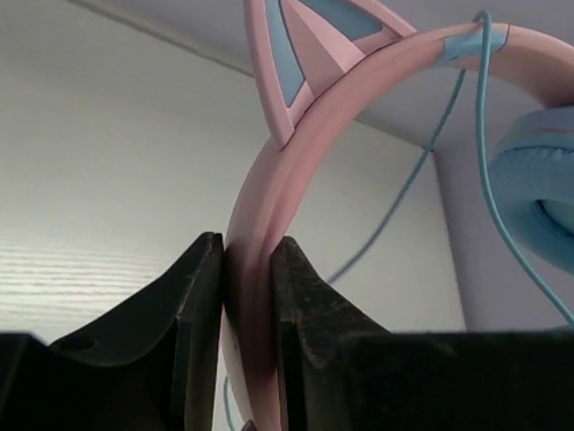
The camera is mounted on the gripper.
Operator: Tell me if the spot at pixel (181, 86) is farther away than the spot at pixel (495, 139). Write 1 for yes and 0 for no.
Robot: 0
Operator: Camera distance of the spot at pixel (109, 294)?
Robot: approximately 479 millimetres
Operator: Give the depth of the spot at pixel (97, 68) relative to the camera.
Robot: approximately 531 millimetres
Operator: How far does the camera sit from the spot at pixel (112, 171)?
Robot: approximately 512 millimetres
Operator: how far away is the spot at pixel (43, 251) from the camera in this shot
Robot: approximately 445 millimetres
Operator: Need depth of the spot at pixel (10, 104) from the camera.
Robot: approximately 454 millimetres
